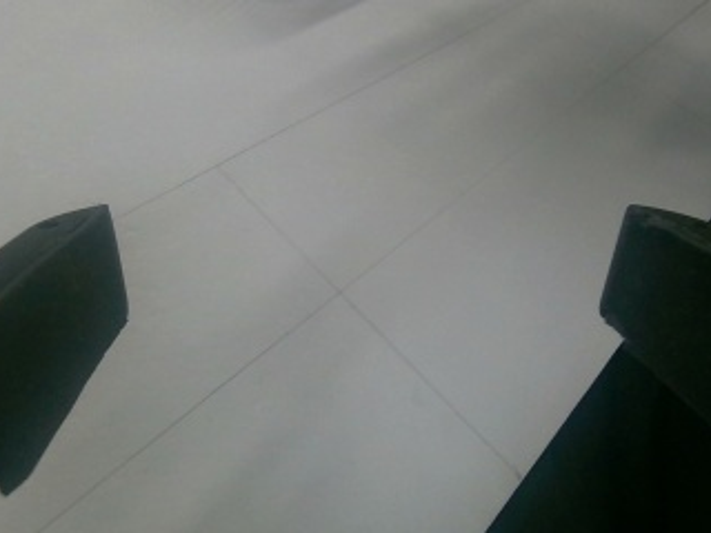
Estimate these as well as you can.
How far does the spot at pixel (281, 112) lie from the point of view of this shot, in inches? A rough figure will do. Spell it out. Eleven inches.
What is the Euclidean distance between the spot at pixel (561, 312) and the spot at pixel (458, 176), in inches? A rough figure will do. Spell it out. Four inches.
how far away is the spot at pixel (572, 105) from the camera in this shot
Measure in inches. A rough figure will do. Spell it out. Thirteen inches.
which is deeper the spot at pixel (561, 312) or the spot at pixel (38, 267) The spot at pixel (561, 312).
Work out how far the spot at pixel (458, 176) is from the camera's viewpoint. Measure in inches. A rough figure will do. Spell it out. Eleven inches.
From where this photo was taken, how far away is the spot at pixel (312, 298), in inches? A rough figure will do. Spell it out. Nine inches.
